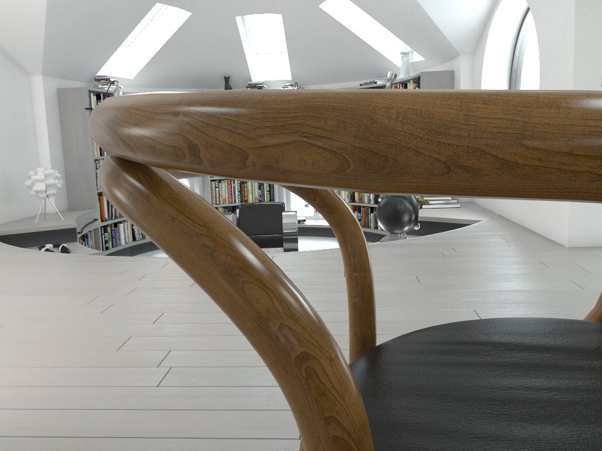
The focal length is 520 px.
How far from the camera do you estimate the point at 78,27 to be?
5.09 m

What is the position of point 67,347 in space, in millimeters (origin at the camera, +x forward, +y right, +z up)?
(1839, -825, -488)

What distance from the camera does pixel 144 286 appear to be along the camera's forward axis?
2594 mm

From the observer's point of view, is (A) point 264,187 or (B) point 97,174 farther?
(A) point 264,187

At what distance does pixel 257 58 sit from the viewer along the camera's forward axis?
7.47 m

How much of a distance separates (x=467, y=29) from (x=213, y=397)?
14.2ft

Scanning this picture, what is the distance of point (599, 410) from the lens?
39 centimetres

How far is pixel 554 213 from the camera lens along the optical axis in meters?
3.30

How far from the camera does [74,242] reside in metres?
4.82

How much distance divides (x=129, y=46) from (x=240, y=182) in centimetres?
230

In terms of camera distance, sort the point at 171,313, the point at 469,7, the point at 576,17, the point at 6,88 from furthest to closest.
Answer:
the point at 6,88 > the point at 469,7 > the point at 576,17 > the point at 171,313

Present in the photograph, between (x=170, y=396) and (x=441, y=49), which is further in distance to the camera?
(x=441, y=49)

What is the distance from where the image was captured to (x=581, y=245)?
3.13 m

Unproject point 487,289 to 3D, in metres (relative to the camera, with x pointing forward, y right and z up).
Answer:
(2.34, 0.84, -0.36)

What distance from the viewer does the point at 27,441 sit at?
126 centimetres

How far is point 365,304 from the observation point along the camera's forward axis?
0.58 metres

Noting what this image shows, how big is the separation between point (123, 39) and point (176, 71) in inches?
45.3

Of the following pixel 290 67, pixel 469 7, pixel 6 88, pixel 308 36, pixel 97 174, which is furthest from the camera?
pixel 290 67

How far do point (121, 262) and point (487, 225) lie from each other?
2649 millimetres

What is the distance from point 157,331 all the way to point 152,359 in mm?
263

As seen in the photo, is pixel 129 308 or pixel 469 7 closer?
pixel 129 308

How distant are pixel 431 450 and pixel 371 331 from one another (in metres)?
0.24

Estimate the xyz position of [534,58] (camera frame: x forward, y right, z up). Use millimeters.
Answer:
(24184, 10845, 7036)
